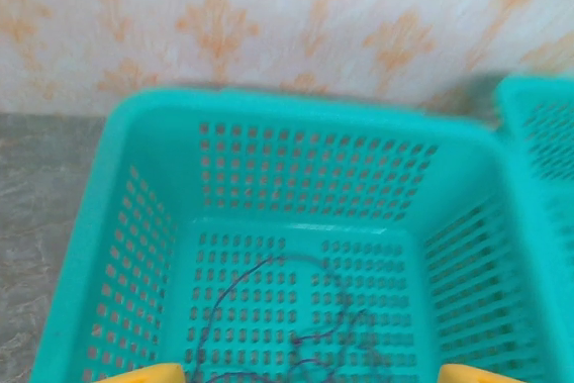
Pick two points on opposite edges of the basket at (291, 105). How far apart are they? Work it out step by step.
Actual span ≈ 25.6 cm
Edge pixels: (59, 283), (551, 283)
Span in pixels = 551 - 59 = 492 px
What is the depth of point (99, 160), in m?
0.21
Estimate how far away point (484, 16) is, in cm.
30.2
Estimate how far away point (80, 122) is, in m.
0.35
